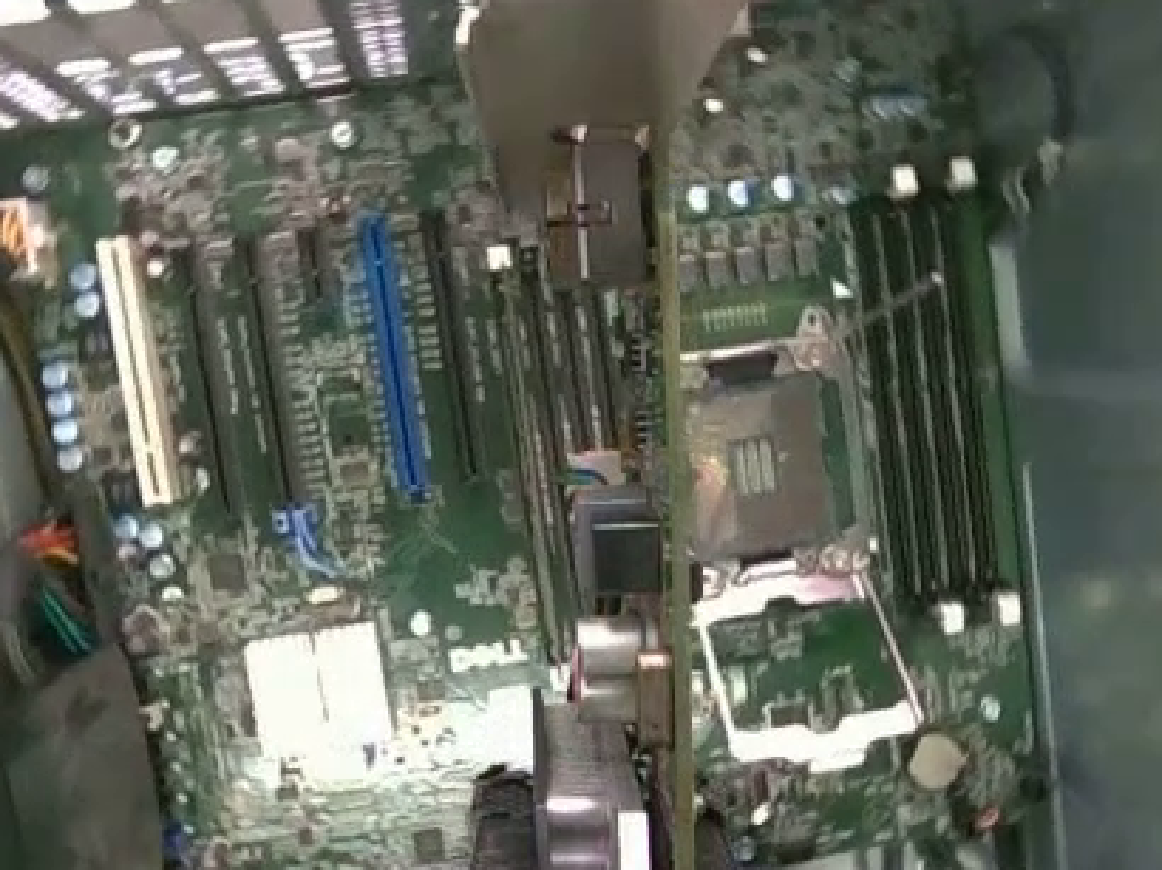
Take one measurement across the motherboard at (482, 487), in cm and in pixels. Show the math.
Physical size ~ 30.8 cm
Endpoints: (115, 569), (995, 375)
Size in the image = sqrt((995 - 115)**2 + (569 - 375)**2) = 901 px
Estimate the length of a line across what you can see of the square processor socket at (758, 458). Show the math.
Physical size ~ 5.9 cm
Endpoints: (752, 384), (766, 554)
Size in the image = sqrt((766 - 752)**2 + (554 - 384)**2) = 171 px
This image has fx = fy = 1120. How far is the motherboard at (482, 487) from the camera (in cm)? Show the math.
Distance = focal length * physical size / size in the image = 1120 * 30.8 / 901 = 38.3 cm
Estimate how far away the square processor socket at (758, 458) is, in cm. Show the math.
Distance = focal length * physical size / size in the image = 1120 * 5.9 / 171 = 38.6 cm
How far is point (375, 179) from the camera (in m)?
0.369
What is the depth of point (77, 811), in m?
0.296
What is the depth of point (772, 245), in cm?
37.7
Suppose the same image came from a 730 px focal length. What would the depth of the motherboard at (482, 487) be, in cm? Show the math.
Distance = focal length * physical size / size in the image = 730 * 30.8 / 901 = 25.0 cm
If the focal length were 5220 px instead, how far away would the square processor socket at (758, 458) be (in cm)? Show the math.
Distance = focal length * physical size / size in the image = 5220 * 5.9 / 171 = 180.1 cm
